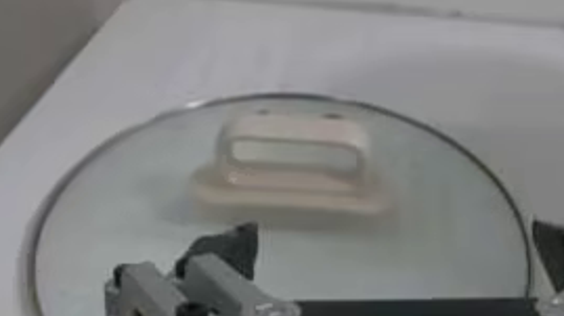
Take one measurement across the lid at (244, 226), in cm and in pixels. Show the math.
True span ≈ 28.3 cm
Edges: (28, 276), (488, 170)
Span in pixels = sqrt((488 - 28)^2 + (276 - 170)^2) = 472 px
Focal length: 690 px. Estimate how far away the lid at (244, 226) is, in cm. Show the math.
Depth = focal length * true span / span in pixels = 690 * 28.3 / 472 = 41.4 cm
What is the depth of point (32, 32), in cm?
73.0
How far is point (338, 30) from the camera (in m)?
0.654
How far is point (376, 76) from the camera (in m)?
0.581
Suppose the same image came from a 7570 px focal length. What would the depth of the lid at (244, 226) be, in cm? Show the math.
Depth = focal length * true span / span in pixels = 7570 * 28.3 / 472 = 453.9 cm
